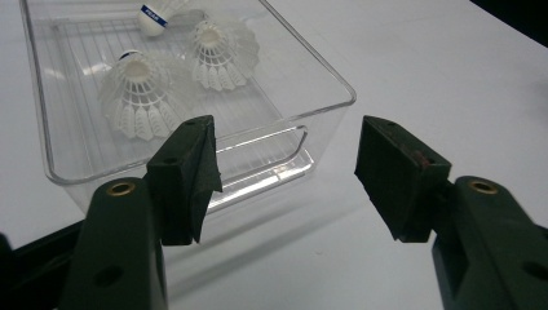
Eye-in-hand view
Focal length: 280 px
What's the camera depth reading for the surface at (228, 94) (centimeters)?

The range from the camera to the surface at (228, 94) is 25.7cm.

Let me know the depth of the surface at (102, 58). In centimeters, please.

By my estimate, the surface at (102, 58) is 25.5cm from the camera.

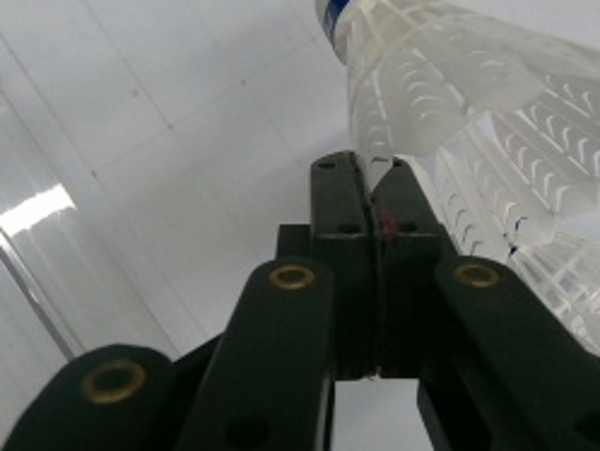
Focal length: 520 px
What's the camera depth reading for the surface at (44, 338) (centimeters)?

The range from the camera to the surface at (44, 338) is 17.1cm.

Let me know the depth of the surface at (336, 124). In centimeters, please.

By my estimate, the surface at (336, 124) is 18.5cm from the camera.

